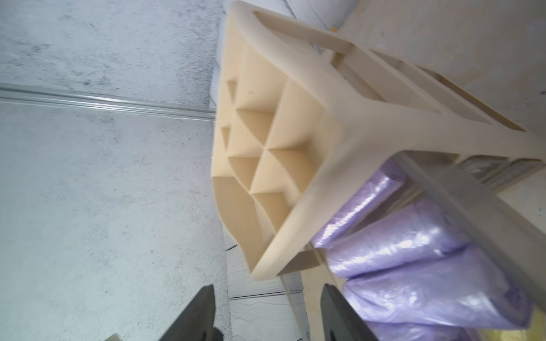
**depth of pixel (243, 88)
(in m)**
About 0.144m from the camera.

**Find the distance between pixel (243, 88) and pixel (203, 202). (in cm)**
They're about 50.4cm apart.

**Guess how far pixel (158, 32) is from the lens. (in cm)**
Approximately 40.2cm.

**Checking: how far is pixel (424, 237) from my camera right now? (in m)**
0.108m or so.

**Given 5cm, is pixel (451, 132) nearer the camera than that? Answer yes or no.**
No.

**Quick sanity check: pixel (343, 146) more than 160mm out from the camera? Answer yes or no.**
No.

